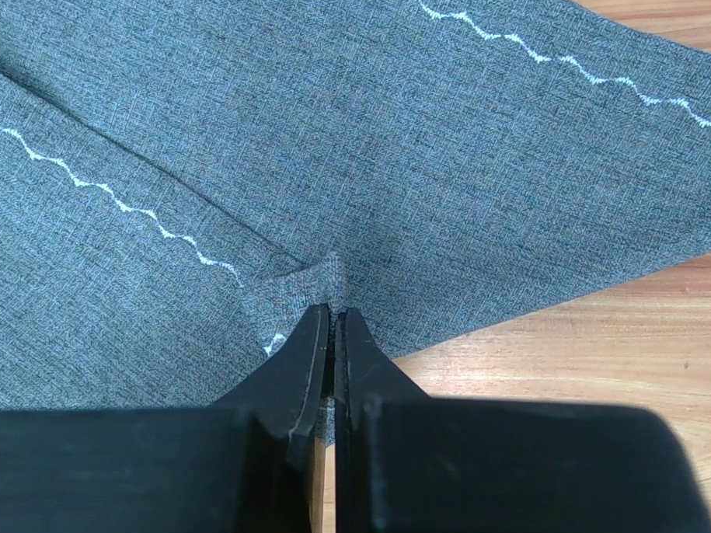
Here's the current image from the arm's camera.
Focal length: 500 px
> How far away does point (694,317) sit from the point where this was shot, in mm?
roughly 211 mm
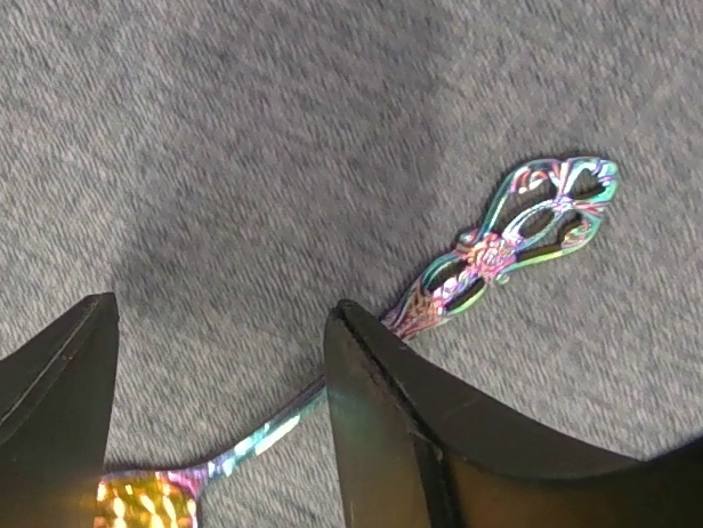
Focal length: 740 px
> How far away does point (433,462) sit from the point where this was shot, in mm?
roughly 75 mm
